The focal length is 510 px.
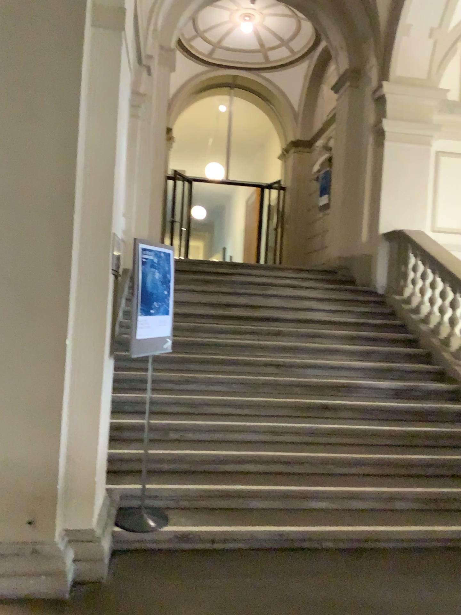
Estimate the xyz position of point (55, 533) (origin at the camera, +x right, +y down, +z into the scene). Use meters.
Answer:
(-0.94, 1.25, 2.74)

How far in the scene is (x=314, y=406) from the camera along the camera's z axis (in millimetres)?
4676

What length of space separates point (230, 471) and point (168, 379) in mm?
1176

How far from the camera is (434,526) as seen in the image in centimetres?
353

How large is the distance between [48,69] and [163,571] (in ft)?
9.41

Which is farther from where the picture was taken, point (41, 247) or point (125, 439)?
point (125, 439)

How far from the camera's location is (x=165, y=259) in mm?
3439

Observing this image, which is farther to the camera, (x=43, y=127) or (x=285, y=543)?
(x=285, y=543)

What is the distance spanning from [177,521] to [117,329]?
1.32m

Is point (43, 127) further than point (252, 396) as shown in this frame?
No

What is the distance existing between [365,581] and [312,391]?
2064 mm

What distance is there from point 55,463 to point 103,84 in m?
2.13

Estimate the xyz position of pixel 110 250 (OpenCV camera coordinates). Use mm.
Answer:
(-703, -301, 3012)

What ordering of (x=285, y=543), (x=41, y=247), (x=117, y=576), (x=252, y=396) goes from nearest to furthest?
(x=41, y=247) < (x=117, y=576) < (x=285, y=543) < (x=252, y=396)

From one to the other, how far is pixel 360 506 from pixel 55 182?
298cm

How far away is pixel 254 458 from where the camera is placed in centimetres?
396

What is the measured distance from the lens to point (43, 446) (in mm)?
2713

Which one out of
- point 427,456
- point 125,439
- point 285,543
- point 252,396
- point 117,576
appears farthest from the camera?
point 252,396

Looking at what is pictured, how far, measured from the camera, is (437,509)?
3.69 m

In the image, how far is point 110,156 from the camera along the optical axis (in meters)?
2.96

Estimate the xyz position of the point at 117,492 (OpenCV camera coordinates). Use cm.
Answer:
(-78, 133, 355)

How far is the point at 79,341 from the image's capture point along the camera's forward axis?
2.88 m

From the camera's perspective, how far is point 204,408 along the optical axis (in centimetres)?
444
